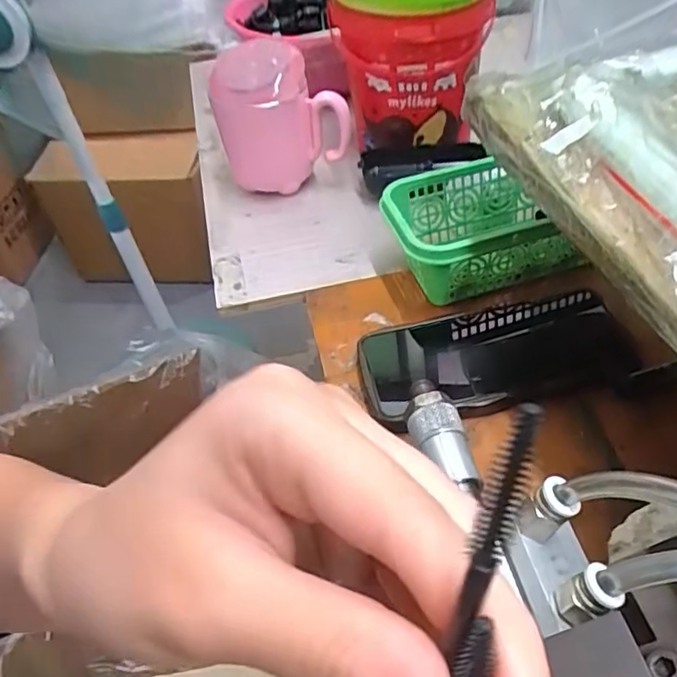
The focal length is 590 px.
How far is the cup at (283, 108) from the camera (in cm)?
49.6
